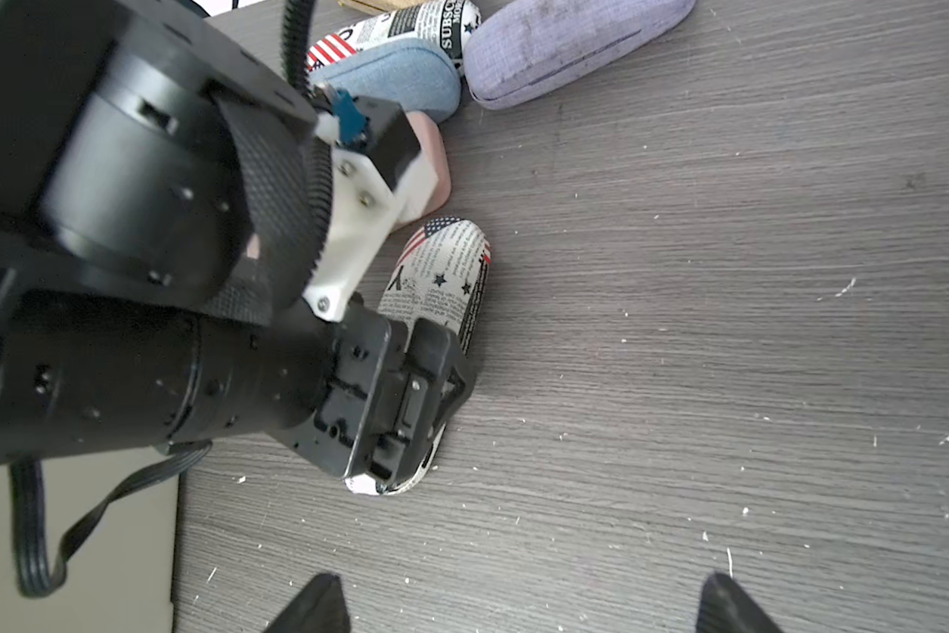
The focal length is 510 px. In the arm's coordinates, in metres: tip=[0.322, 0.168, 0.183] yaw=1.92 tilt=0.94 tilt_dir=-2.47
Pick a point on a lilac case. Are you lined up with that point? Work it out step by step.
Lilac case: at (597, 10)
Going straight down, the gripper lands at: (677, 565)
Error right in the image ≈ -0.008 m
Error up in the image ≈ 0.290 m
Image right, in the arm's axes = (cos(yaw), sin(yaw)) = (cos(1.92), sin(1.92)) = (-0.342, 0.940)
Image up, in the arm's axes = (-sin(yaw), cos(yaw)) = (-0.940, -0.342)
Move = error right × image right + error up × image up = -0.008 × (-0.342, 0.940) + 0.290 × (-0.940, -0.342) = (-0.270, -0.107) m
Target = tip + move = (0.322, 0.168) + (-0.270, -0.107) = (0.052, 0.061) m
Distance to move = √((-0.270)² + (-0.107)²) = 0.290 m
Lined up (within 0.02 m)? 0.290 ≥ 0.02, so no
